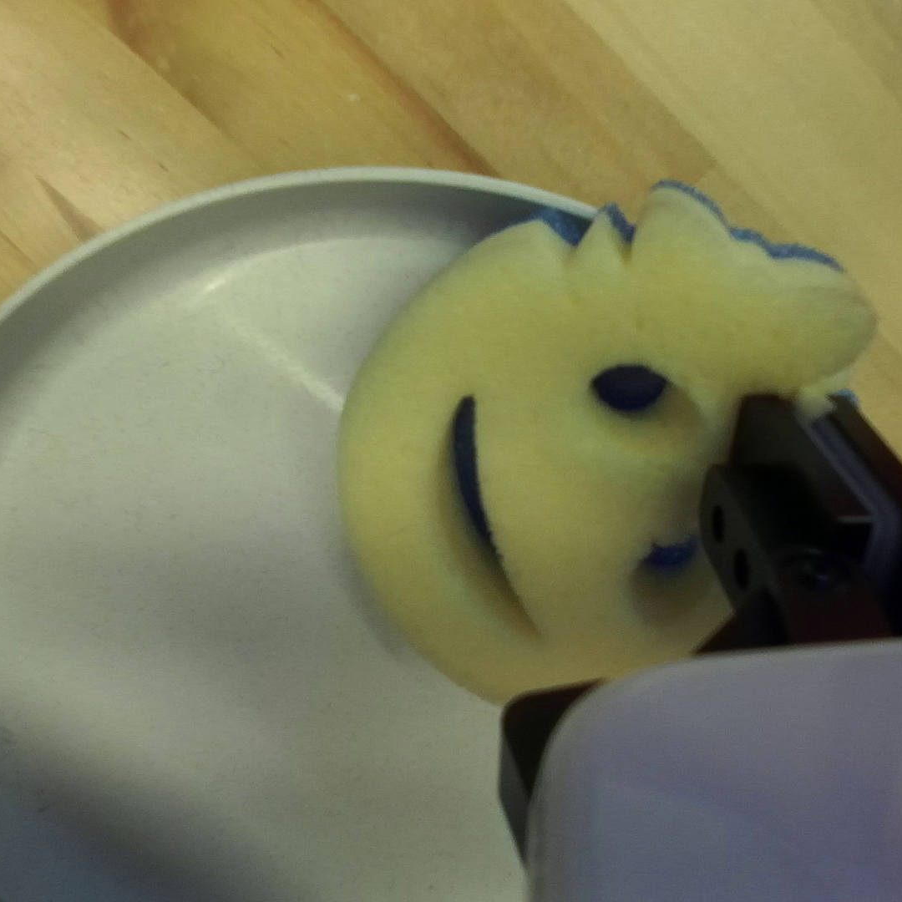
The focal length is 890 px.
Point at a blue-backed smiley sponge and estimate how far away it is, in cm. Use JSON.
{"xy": [572, 452], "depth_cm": 16.0}
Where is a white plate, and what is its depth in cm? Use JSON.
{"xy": [138, 551], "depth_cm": 23.0}
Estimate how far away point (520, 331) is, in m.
0.154
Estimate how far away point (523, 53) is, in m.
0.192
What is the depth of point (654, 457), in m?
0.157
